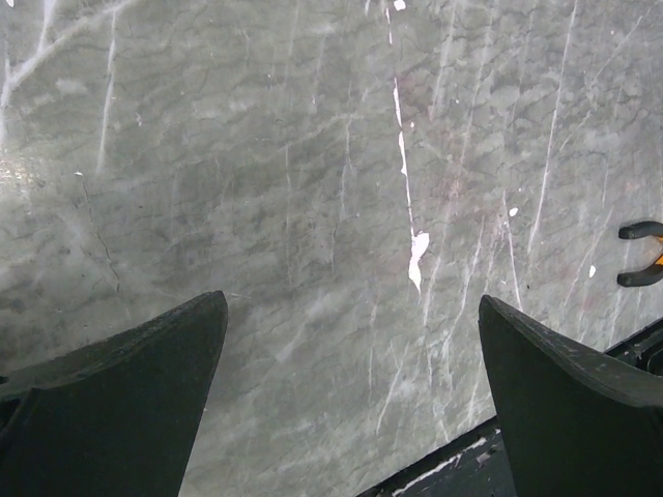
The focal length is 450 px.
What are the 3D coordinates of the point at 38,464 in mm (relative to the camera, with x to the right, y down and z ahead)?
(-43, 32, 69)

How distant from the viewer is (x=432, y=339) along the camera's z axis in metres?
0.259

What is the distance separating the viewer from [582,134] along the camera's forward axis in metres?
0.312

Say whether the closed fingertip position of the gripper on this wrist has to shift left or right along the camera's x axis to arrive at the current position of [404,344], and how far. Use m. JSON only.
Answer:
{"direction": "right", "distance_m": 0.035}

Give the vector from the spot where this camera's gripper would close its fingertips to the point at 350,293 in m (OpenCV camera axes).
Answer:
(0.004, 0.005, 0.080)

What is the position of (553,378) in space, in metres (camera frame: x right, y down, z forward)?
(0.045, 0.027, 0.087)

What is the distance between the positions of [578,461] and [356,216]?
163 mm

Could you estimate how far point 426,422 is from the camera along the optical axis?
10.34 inches

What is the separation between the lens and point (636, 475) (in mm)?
60

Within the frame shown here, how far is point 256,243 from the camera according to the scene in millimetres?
204

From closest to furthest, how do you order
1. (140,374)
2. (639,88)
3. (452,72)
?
(140,374)
(452,72)
(639,88)

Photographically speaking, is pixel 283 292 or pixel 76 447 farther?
pixel 283 292

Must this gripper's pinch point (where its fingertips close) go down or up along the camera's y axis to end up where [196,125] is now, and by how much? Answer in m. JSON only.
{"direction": "up", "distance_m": 0.069}

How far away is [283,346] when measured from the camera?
0.214 m

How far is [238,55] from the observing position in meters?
0.193

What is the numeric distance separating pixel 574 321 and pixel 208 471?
27.5 cm

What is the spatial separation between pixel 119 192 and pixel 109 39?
0.056m

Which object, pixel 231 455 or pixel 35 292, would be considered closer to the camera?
pixel 35 292

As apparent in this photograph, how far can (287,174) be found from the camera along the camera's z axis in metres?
0.208

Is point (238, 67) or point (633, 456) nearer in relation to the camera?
point (633, 456)

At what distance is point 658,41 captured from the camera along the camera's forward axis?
0.352 metres

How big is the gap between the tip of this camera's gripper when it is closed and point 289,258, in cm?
6.9

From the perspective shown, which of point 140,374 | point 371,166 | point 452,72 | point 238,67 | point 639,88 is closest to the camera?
point 140,374

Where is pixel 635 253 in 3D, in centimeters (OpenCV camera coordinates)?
(26.2, 0.4, 36.2)

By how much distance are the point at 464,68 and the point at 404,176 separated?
0.077 metres

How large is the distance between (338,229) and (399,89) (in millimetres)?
81

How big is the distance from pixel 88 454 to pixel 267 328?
131mm
